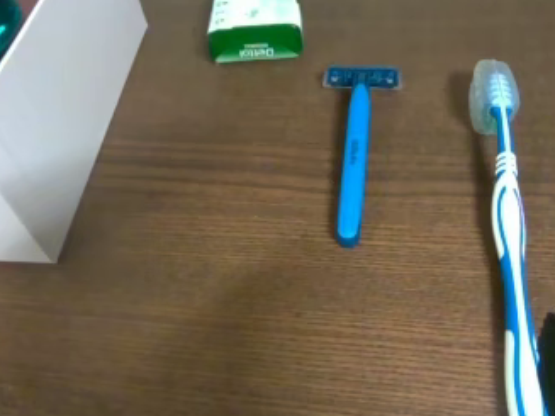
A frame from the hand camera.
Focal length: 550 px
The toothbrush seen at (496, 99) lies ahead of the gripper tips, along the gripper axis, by 18.2 cm.
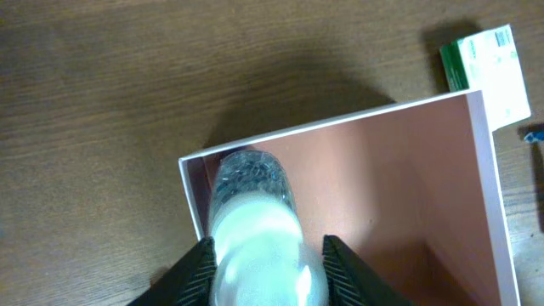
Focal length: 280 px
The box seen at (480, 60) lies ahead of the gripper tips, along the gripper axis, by 18.0 cm.
